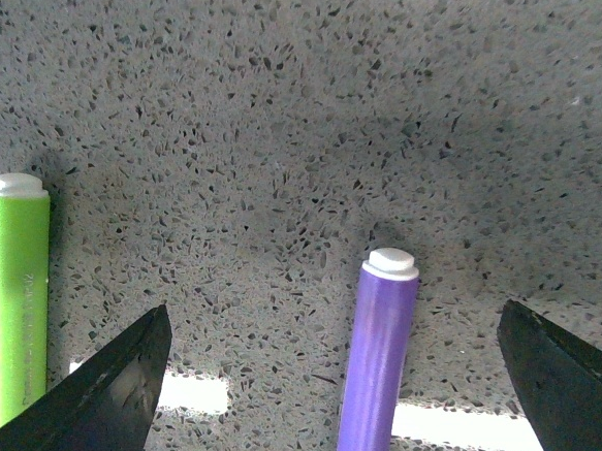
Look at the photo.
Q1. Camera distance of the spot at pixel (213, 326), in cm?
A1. 12.7 cm.

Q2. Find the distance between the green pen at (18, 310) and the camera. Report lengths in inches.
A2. 4.9 in.

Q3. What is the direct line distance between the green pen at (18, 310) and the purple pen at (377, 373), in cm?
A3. 11.0 cm.

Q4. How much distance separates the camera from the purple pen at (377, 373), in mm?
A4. 113 mm.

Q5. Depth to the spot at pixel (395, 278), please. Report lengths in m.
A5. 0.105 m.

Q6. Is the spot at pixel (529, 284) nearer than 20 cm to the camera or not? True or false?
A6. True.

